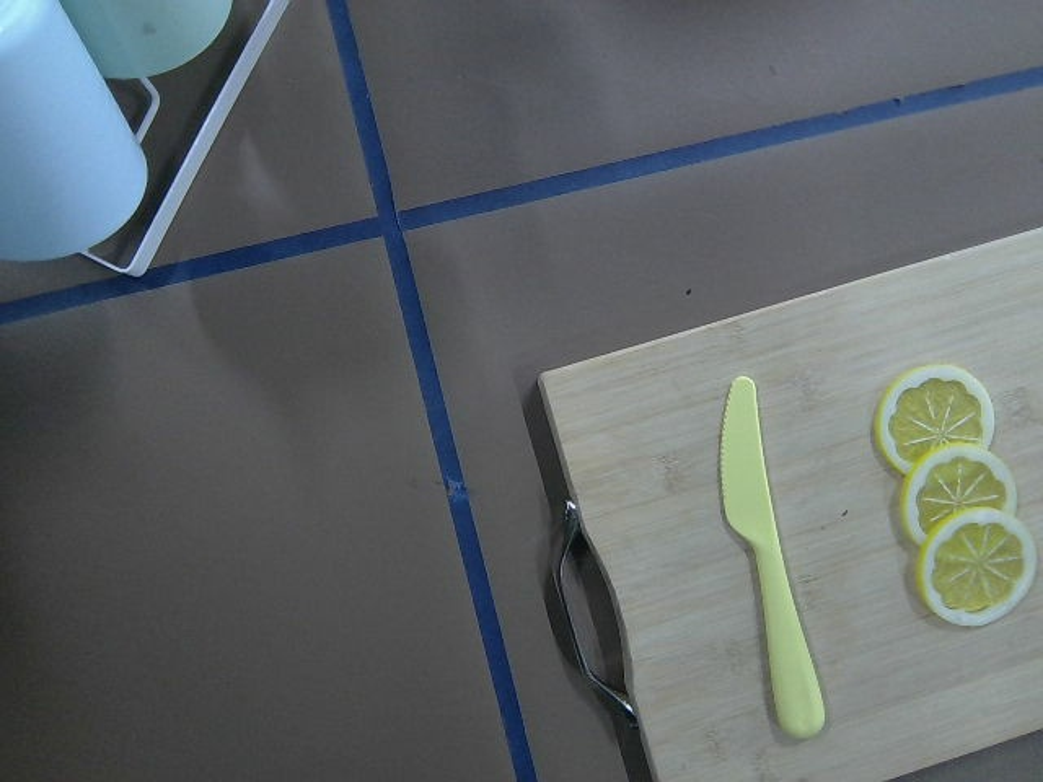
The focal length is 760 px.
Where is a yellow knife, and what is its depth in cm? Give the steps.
Pixel: (743, 476)
Edges: (728, 396), (801, 737)
Span in the image = √((801 - 728)² + (737 - 396)²) = 349 px
Real span ≈ 16.9 cm
Depth = focal length · real span / span in the image = 760 · 16.9 / 349 = 36.8 cm
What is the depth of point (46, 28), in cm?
22.2
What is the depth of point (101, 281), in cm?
36.4
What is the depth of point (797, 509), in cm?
36.9
